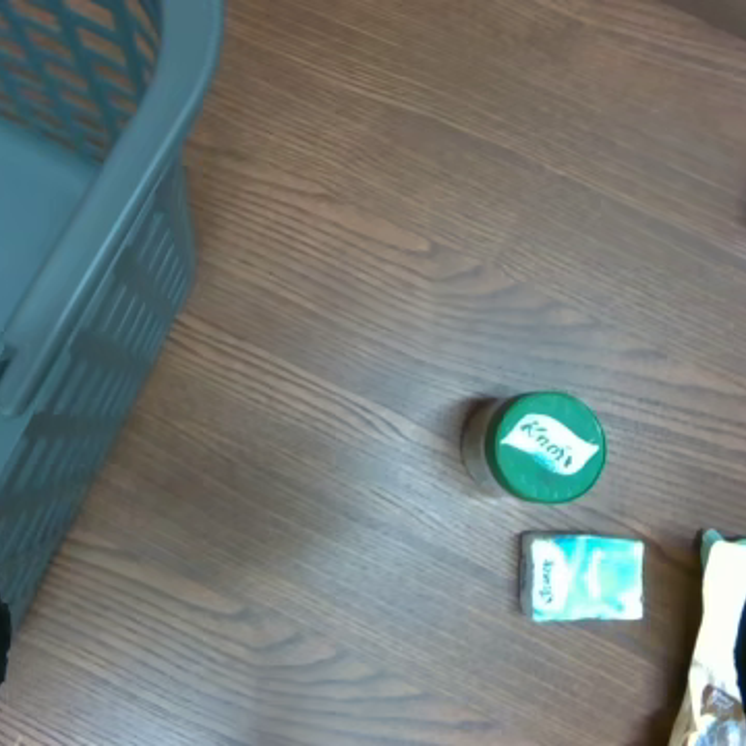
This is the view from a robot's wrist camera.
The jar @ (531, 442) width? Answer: 6.2 centimetres
